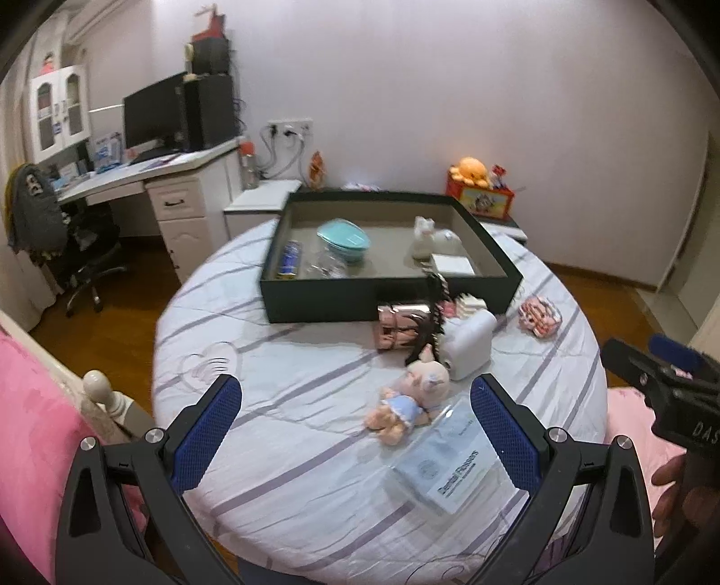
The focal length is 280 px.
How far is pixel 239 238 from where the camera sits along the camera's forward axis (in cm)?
41.0

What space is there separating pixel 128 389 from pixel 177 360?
1.074m

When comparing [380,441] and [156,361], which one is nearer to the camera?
[380,441]

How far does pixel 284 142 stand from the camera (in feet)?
4.187

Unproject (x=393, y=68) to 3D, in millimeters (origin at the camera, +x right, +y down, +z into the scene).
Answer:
(194, -1102, 992)

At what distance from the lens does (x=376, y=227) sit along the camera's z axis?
0.437 m

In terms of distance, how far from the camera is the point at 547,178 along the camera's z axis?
1249mm

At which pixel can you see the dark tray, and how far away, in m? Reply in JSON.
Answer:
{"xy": [315, 306], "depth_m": 0.266}

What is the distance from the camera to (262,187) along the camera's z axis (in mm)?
1337

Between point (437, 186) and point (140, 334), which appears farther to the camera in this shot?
point (437, 186)

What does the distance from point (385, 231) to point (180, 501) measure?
0.423 m

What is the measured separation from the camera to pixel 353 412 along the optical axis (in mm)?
205

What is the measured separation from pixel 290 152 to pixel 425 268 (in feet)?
4.194

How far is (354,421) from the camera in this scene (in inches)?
7.86

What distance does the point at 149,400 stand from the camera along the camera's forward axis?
2.760ft

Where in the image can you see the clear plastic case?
(450, 468)

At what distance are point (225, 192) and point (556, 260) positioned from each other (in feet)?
6.993

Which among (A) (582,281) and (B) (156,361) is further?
(A) (582,281)

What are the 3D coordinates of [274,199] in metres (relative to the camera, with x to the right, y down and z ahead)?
(-0.376, -0.459, 1.221)
